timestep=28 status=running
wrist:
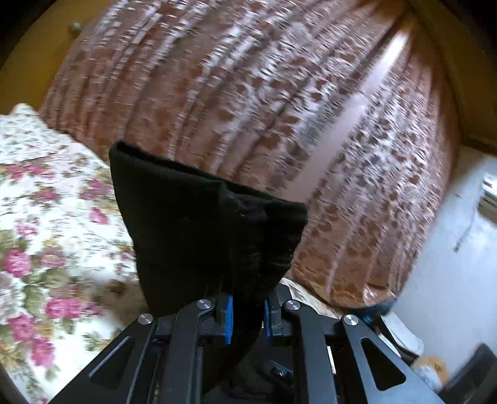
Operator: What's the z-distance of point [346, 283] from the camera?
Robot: 76.3cm
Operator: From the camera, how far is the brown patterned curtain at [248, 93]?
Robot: 49.3cm
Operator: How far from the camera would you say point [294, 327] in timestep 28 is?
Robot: 6.6cm
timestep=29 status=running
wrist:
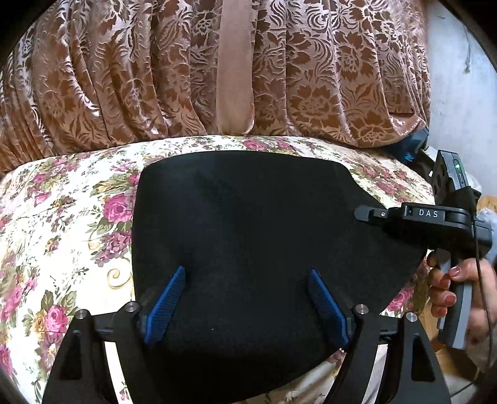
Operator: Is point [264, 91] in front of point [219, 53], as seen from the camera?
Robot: no
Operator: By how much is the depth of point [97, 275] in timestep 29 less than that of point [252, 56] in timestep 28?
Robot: 29.2cm
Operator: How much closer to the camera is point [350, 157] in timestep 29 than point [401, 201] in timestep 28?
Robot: 11.1cm
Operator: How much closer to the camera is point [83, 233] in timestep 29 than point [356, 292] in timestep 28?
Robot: 55.0cm
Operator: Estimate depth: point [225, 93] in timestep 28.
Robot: 48.3cm
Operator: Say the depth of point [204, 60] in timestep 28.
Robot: 41.0cm
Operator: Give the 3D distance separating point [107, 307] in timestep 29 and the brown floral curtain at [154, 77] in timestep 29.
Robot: 54.6cm
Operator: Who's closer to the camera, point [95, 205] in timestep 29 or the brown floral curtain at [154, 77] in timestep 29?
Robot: point [95, 205] in timestep 29
